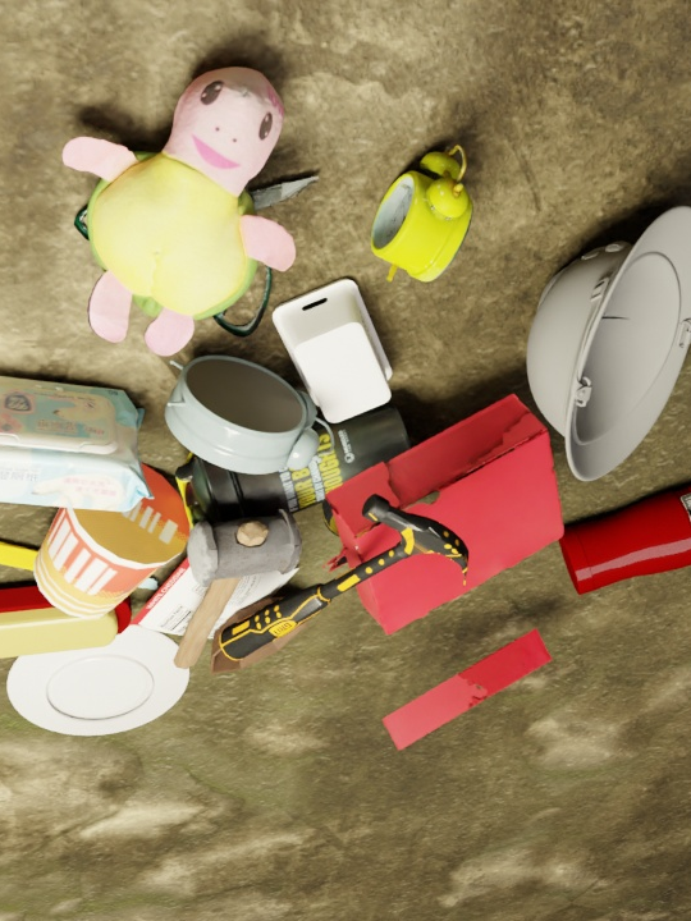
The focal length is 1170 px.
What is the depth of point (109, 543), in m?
1.077
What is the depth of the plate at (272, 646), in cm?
130.2
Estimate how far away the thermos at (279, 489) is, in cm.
112.7
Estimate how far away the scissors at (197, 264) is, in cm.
98.9
